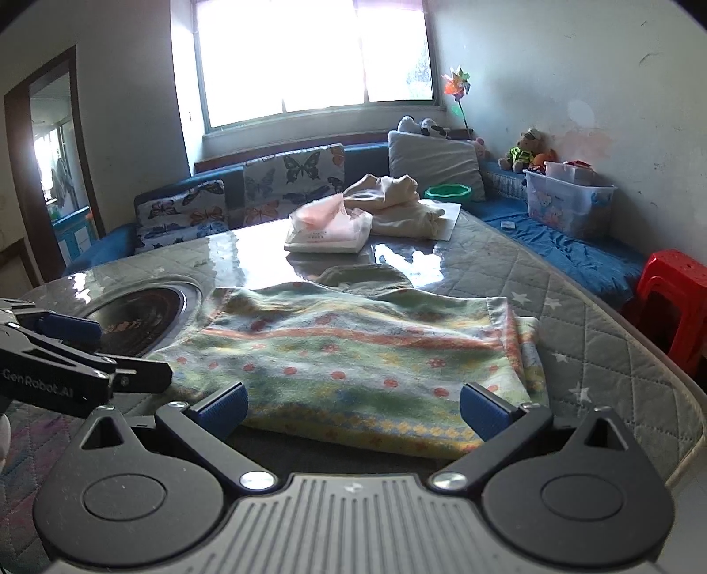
Input: From this vantage point, how far off is the spot at (420, 435)? Roughly is fine. Don't use digits.
Output: eighteen centimetres
Input: Is the spot at (82, 341) or is the spot at (386, 74) the farther one from the camera?
Output: the spot at (386, 74)
Input: How far is the spot at (537, 228) from me, looking through this camera? Roughly is fine. Don't use digits.
Output: one hundred thirty-three centimetres
Input: Order the spot at (380, 98) and the spot at (508, 209) by distance to the camera: which is closest?
Output: the spot at (508, 209)
Input: Measure the spot at (309, 24) to the spot at (537, 228), straight line. Roughly is fine. Don't use digits.
Output: two hundred fifty-five centimetres
Input: depth of the spot at (309, 24)
Roughly is fine. Don't use digits.
Output: two hundred six centimetres
